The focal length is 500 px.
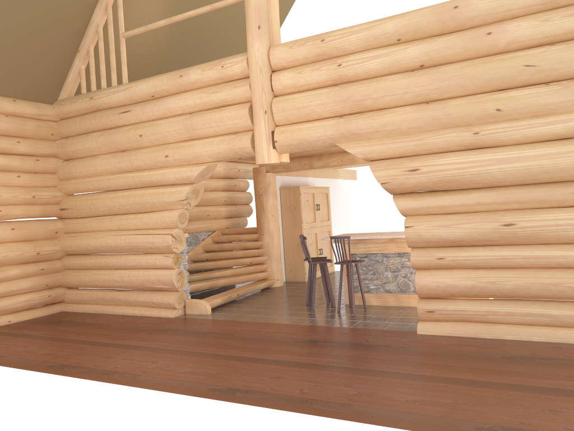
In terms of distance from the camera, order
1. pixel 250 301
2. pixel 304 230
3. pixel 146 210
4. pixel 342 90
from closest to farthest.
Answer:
1. pixel 342 90
2. pixel 146 210
3. pixel 250 301
4. pixel 304 230

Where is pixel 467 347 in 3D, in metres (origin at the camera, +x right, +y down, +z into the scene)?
(2.22, 1.62, 6.12)

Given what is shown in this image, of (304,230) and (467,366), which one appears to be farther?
(304,230)

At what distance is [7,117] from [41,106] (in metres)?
0.81

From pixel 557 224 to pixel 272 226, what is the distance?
23.0ft

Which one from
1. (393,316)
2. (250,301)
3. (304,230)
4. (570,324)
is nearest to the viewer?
(570,324)

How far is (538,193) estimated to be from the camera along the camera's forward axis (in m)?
6.24

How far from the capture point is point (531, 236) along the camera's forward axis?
6217mm

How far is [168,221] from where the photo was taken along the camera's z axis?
9210mm

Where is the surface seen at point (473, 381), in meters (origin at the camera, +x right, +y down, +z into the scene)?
(1.86, 1.65, 4.96)

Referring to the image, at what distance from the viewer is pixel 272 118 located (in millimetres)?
8017

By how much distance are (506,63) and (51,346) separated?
755cm

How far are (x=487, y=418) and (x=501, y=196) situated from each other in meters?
3.22

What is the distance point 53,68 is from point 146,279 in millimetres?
4730

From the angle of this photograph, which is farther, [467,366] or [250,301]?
[250,301]

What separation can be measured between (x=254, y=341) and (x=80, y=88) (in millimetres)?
6750

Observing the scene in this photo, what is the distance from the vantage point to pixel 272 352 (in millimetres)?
6461

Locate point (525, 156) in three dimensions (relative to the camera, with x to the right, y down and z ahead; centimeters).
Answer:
(297, -74, 618)

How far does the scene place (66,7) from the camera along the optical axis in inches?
374

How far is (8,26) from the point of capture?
8.93 metres

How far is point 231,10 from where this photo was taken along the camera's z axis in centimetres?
1281

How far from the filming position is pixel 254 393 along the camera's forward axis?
16.5ft

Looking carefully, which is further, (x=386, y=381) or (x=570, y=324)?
(x=570, y=324)
